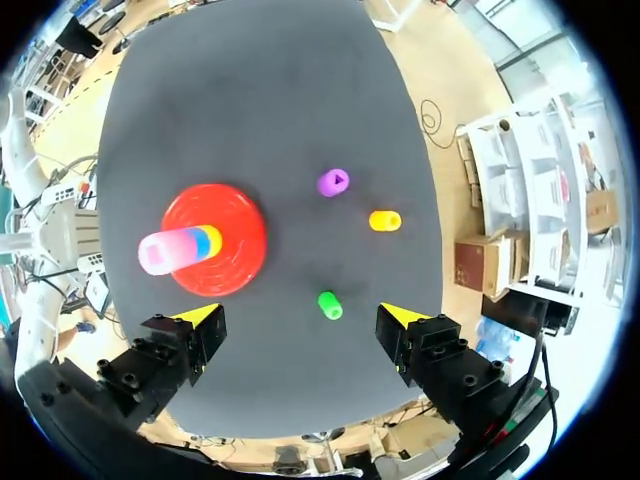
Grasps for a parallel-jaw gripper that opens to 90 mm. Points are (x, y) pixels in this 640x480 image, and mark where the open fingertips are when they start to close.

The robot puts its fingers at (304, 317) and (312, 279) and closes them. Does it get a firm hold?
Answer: No

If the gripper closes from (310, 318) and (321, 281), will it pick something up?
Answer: No

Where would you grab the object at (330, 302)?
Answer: [[315, 310], [342, 295]]

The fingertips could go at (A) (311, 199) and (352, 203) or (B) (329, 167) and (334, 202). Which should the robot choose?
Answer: B

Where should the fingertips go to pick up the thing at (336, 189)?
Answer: [[320, 170], [342, 198]]

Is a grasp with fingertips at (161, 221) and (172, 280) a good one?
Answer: Yes

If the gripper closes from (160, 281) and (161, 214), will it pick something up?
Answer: Yes

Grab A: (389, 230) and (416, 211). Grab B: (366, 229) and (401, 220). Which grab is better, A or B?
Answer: B

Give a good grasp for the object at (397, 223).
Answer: [[382, 204], [383, 236]]

